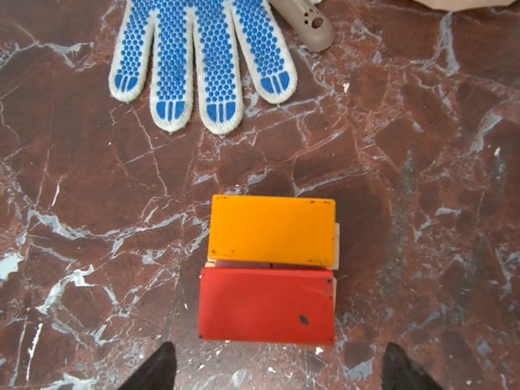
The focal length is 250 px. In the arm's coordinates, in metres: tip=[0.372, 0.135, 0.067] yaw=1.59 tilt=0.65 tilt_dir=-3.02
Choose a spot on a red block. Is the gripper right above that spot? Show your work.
Red block: pixel (265, 303)
Spot straight below the gripper: (275, 342)
Offset right in the picture ≈ -0.005 m
Offset up in the picture ≈ 0.015 m
Picture right, in the arm's axes = (cos(yaw), sin(yaw)) = (cos(1.59), sin(1.59)) = (-0.019, 1.000)
Picture up, in the arm's axes = (-sin(yaw), cos(yaw)) = (-1.000, -0.019)
Move = offset right · picture right + offset up · picture up = -0.005 · (-0.019, 1.000) + 0.015 · (-1.000, -0.019) = (-0.015, -0.005) m
New position = tip + move = (0.372, 0.135) + (-0.015, -0.005) = (0.357, 0.130) m
Distance to move = √((-0.015)² + (-0.005)²) = 0.016 m
Lined up (within 0.02 m)? 0.016 < 0.02, so yes
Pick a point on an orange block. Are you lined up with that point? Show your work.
Orange block: pixel (272, 230)
Spot straight below the gripper: (275, 342)
Offset right in the picture ≈ -0.001 m
Offset up in the picture ≈ 0.045 m
Picture right, in the arm's axes = (cos(yaw), sin(yaw)) = (cos(1.59), sin(1.59)) = (-0.019, 1.000)
Picture up, in the arm's axes = (-sin(yaw), cos(yaw)) = (-1.000, -0.019)
Move = offset right · picture right + offset up · picture up = -0.001 · (-0.019, 1.000) + 0.045 · (-1.000, -0.019) = (-0.045, -0.002) m
New position = tip + move = (0.372, 0.135) + (-0.045, -0.002) = (0.327, 0.133) m
Distance to move = √((-0.045)² + (-0.002)²) = 0.045 m
Lined up (within 0.02 m)? 0.045 ≥ 0.02, so no
